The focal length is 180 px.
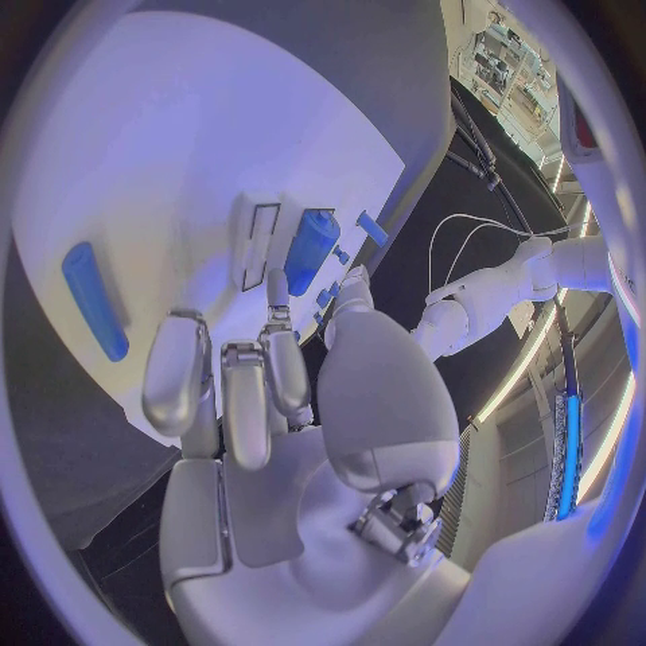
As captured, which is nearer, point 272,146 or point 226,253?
point 272,146

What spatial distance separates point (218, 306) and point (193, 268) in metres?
0.04

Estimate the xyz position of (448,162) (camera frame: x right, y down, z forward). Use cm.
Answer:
(48.2, -46.8, 45.6)

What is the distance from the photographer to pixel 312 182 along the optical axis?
0.390 feet

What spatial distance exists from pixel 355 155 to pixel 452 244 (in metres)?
0.64

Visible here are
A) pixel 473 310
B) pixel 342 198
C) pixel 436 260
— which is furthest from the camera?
pixel 436 260

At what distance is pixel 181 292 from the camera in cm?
8.9

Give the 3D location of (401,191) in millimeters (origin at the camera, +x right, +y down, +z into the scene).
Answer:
(173, -212, 308)

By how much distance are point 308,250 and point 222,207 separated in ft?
0.20

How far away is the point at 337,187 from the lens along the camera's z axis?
144 millimetres

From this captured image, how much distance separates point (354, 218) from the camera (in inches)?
8.45

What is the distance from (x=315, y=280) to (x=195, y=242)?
17.2 centimetres

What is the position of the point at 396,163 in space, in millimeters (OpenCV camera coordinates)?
(111, -177, 202)

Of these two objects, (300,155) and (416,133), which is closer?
(300,155)

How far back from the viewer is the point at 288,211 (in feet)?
0.34

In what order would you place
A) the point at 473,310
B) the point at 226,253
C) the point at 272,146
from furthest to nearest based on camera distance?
the point at 473,310
the point at 226,253
the point at 272,146

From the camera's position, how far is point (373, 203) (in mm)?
232

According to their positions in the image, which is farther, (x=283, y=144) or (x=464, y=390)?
(x=464, y=390)

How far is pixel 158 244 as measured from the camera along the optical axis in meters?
0.06

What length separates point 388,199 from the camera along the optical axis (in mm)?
276

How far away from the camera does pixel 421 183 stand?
0.41 meters
